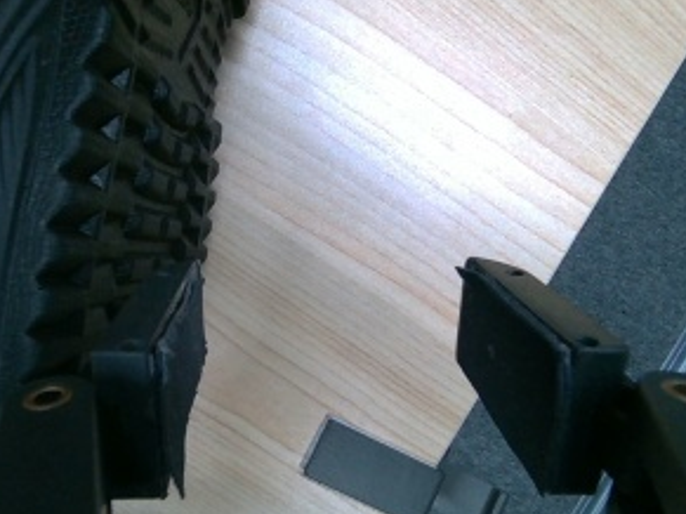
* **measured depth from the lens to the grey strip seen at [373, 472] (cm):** 17.4
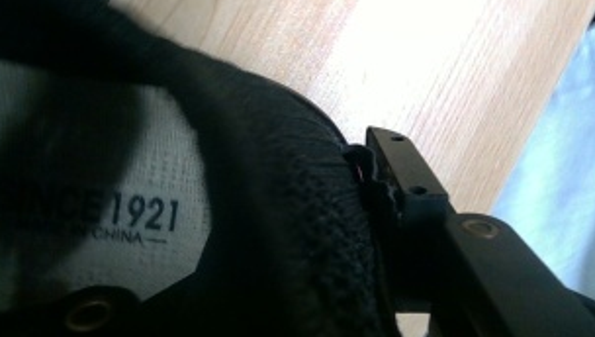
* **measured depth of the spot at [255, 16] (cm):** 13.6
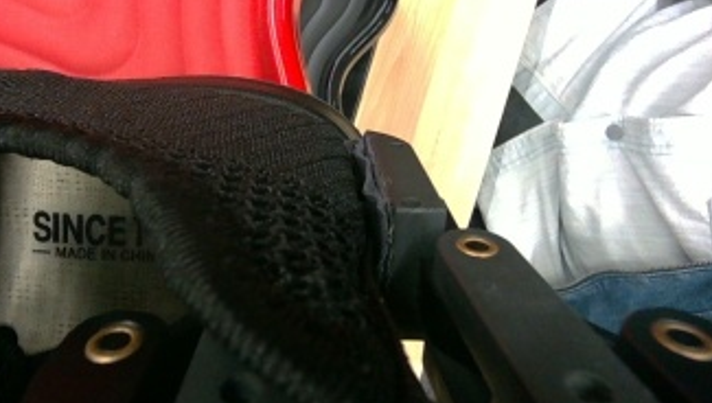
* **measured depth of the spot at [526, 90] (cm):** 56.7
